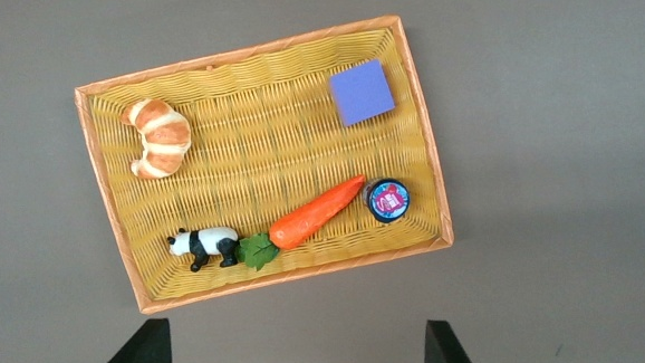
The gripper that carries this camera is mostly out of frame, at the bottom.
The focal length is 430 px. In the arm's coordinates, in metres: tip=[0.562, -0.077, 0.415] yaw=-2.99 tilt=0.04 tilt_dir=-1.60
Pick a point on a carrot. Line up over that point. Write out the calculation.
Carrot: at (295, 227)
Spot straight below the gripper: (315, 217)
Error right in the image ~ -0.026 m
Error up in the image ~ -0.011 m
Image right, in the arm's axes = (cos(yaw), sin(yaw)) = (cos(-2.99), sin(-2.99)) = (-0.989, -0.151)
Image up, in the arm's axes = (-sin(yaw), cos(yaw)) = (0.151, -0.989)
Move = error right * image right + error up * image up = -0.026 * (-0.989, -0.151) + (-0.011) * (0.151, -0.989) = (0.024, 0.015) m
Goal = tip + move = (0.562, -0.077) + (0.024, 0.015) = (0.586, -0.062) m
Distance to move = sqrt(0.024**2 + 0.015**2) = 0.028 m
Lined up already (within 0.02 m)? 0.028 >= 0.02, so no
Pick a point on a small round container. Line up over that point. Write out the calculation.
Small round container: at (386, 197)
Spot straight below the gripper: (315, 217)
Error right in the image ~ 0.082 m
Error up in the image ~ 0.028 m
Image right, in the arm's axes = (cos(yaw), sin(yaw)) = (cos(-2.99), sin(-2.99)) = (-0.989, -0.151)
Image up, in the arm's axes = (-sin(yaw), cos(yaw)) = (0.151, -0.989)
Move = error right * image right + error up * image up = 0.082 * (-0.989, -0.151) + 0.028 * (0.151, -0.989) = (-0.077, -0.040) m
Goal = tip + move = (0.562, -0.077) + (-0.077, -0.040) = (0.485, -0.117) m
Distance to move = sqrt((-0.077)**2 + (-0.040)**2) = 0.087 m
Lined up already (within 0.02 m)? 0.087 >= 0.02, so no
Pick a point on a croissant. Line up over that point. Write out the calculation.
Croissant: at (163, 127)
Spot straight below the gripper: (315, 217)
Error right in the image ~ -0.180 m
Error up in the image ~ 0.114 m
Image right, in the arm's axes = (cos(yaw), sin(yaw)) = (cos(-2.99), sin(-2.99)) = (-0.989, -0.151)
Image up, in the arm's axes = (-sin(yaw), cos(yaw)) = (0.151, -0.989)
Move = error right * image right + error up * image up = -0.180 * (-0.989, -0.151) + 0.114 * (0.151, -0.989) = (0.195, -0.086) m
Goal = tip + move = (0.562, -0.077) + (0.195, -0.086) = (0.757, -0.163) m
Distance to move = sqrt(0.195**2 + (-0.086)**2) = 0.213 m
Lined up already (within 0.02 m)? 0.213 >= 0.02, so no
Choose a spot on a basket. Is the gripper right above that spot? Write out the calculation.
Basket: at (272, 144)
Spot straight below the gripper: (315, 217)
Error right in the image ~ -0.055 m
Error up in the image ~ 0.093 m
Image right, in the arm's axes = (cos(yaw), sin(yaw)) = (cos(-2.99), sin(-2.99)) = (-0.989, -0.151)
Image up, in the arm's axes = (-sin(yaw), cos(yaw)) = (0.151, -0.989)
Move = error right * image right + error up * image up = -0.055 * (-0.989, -0.151) + 0.093 * (0.151, -0.989) = (0.068, -0.084) m
Goal = tip + move = (0.562, -0.077) + (0.068, -0.084) = (0.630, -0.161) m
Distance to move = sqrt(0.068**2 + (-0.084)**2) = 0.108 m
Lined up (within 0.02 m)? 0.108 >= 0.02, so no
